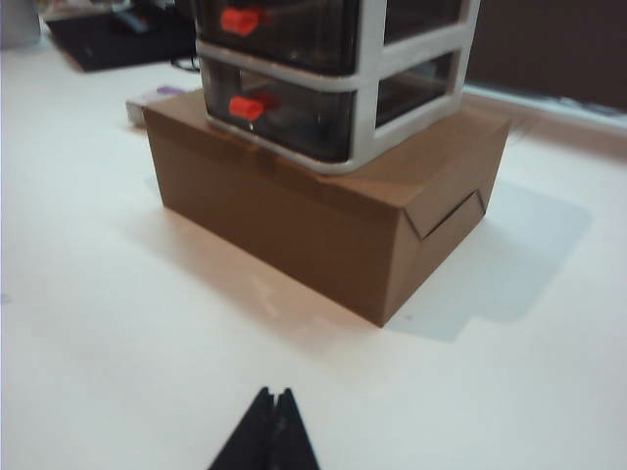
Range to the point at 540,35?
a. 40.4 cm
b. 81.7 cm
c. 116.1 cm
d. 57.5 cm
d. 57.5 cm
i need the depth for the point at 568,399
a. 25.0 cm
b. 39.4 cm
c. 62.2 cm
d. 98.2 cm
a. 25.0 cm
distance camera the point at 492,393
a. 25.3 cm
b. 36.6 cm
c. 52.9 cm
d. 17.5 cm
a. 25.3 cm
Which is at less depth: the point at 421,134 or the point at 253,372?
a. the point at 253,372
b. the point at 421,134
a. the point at 253,372
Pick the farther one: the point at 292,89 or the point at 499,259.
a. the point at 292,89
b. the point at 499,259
b. the point at 499,259
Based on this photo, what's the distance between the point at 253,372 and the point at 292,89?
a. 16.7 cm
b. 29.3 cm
a. 16.7 cm
